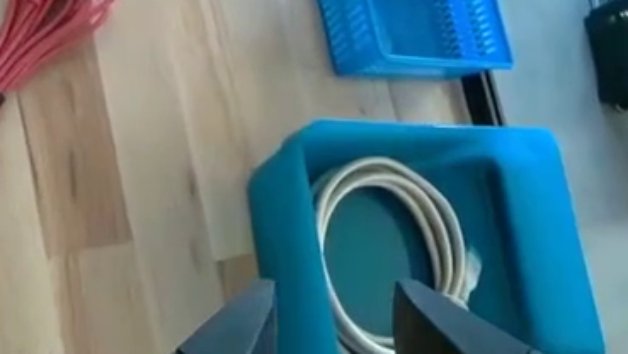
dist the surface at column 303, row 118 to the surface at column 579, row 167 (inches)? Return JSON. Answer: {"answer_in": 88.3}
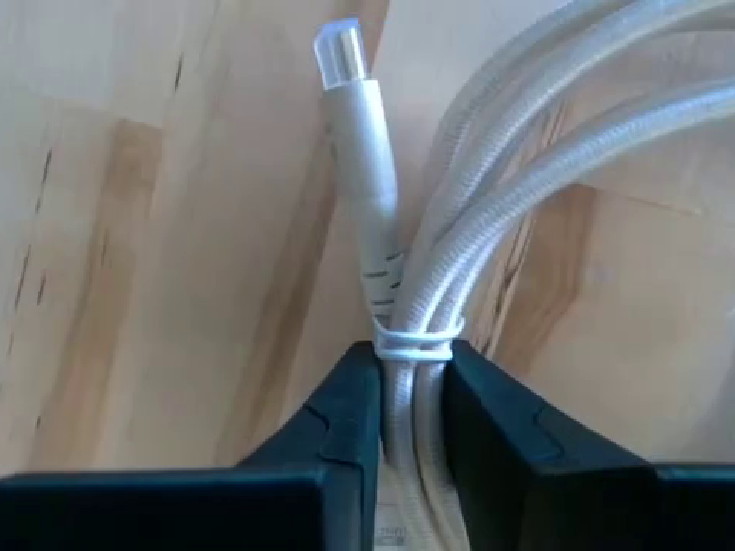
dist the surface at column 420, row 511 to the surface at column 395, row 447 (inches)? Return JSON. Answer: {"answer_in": 0.6}
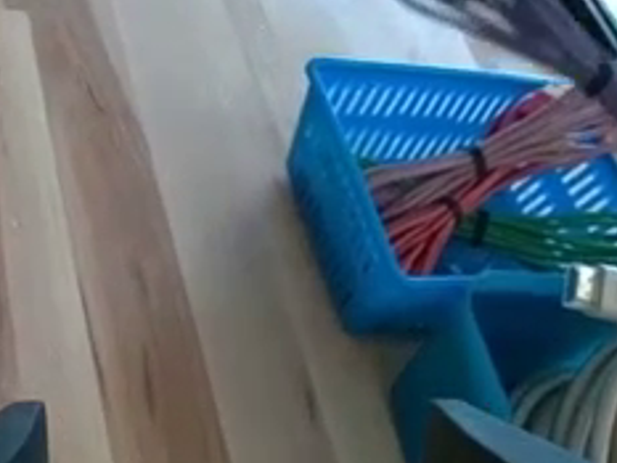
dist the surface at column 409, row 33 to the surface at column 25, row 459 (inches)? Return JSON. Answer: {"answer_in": 18.2}
